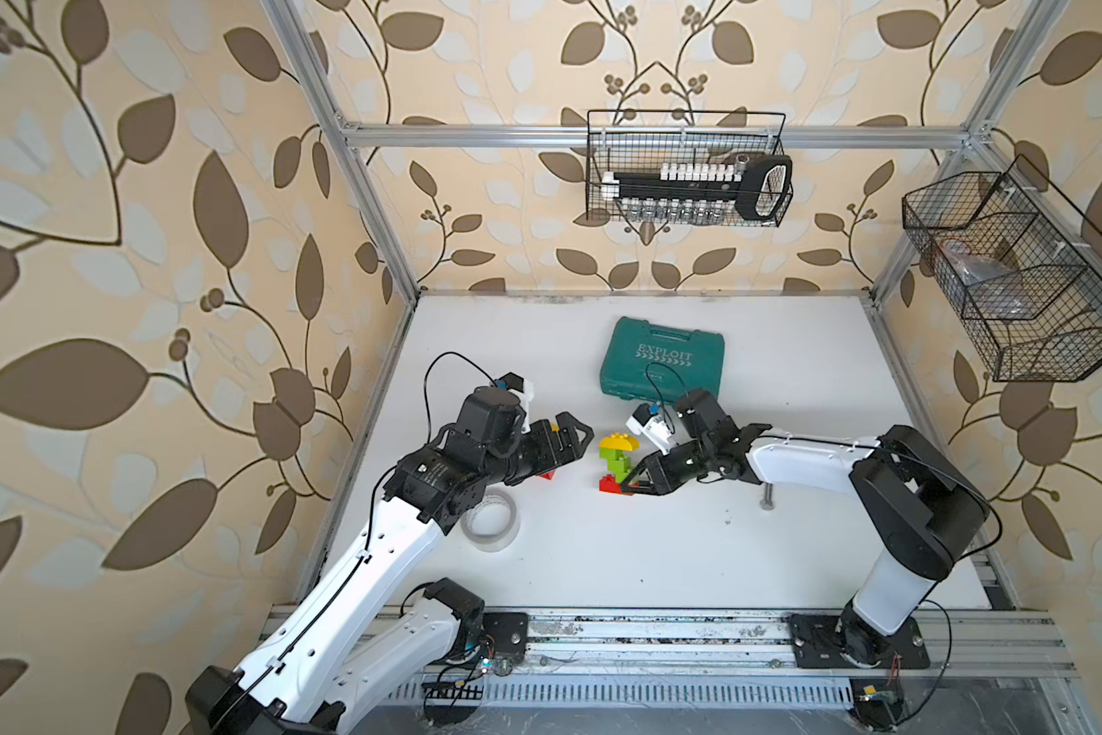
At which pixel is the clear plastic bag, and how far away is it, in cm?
(995, 287), 71.2 cm
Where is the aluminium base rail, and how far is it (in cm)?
(567, 643), 76.6 cm
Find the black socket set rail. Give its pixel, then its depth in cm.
(757, 186), 84.6 cm
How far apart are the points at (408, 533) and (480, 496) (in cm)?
9.1
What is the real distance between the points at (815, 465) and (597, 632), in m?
0.453
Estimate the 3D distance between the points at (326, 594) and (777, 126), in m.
0.948
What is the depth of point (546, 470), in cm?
64.7
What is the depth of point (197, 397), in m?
0.645
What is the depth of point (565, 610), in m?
0.786
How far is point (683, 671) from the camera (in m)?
0.730
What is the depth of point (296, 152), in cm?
84.3
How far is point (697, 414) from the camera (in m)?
0.737
